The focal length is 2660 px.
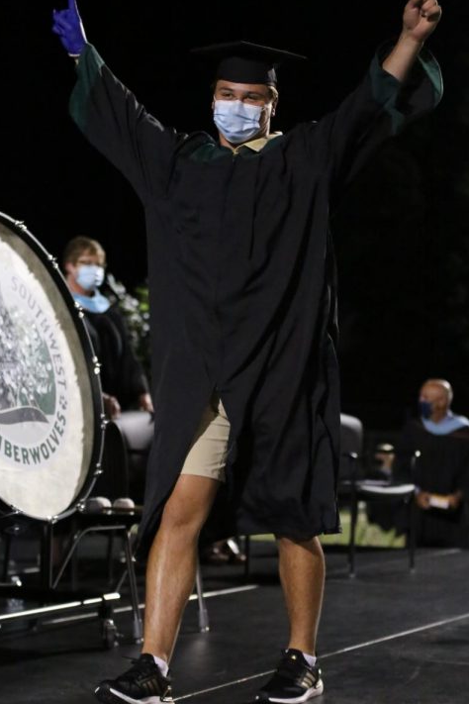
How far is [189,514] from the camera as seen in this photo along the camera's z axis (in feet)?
23.6

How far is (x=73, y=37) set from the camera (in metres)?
7.72

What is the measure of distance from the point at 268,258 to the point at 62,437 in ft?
5.81

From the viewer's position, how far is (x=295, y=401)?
7.28m

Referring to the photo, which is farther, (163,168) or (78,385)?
(78,385)

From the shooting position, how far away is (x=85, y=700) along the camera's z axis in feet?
24.7

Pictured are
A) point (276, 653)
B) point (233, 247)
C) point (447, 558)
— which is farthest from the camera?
point (447, 558)

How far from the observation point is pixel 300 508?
7274mm

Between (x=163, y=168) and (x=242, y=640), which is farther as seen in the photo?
(x=242, y=640)

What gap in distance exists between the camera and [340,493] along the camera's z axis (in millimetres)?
15454

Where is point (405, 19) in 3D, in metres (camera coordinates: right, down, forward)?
(0.45, -0.88, 7.03)

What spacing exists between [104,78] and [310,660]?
175 cm

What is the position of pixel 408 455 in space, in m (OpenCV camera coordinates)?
(1.05, 0.63, 16.10)

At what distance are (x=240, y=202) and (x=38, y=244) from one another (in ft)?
6.41

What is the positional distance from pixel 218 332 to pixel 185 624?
3.36 metres

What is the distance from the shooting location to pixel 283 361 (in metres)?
7.28

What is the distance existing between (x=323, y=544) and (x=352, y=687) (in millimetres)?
11143

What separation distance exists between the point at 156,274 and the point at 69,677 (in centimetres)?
150

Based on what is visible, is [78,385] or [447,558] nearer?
[78,385]

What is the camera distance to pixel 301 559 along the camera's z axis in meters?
7.45

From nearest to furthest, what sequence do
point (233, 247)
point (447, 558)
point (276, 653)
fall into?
point (233, 247) → point (276, 653) → point (447, 558)

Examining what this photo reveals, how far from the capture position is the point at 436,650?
365 inches

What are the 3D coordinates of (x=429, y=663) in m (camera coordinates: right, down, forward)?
(0.64, 1.02, 8.70)
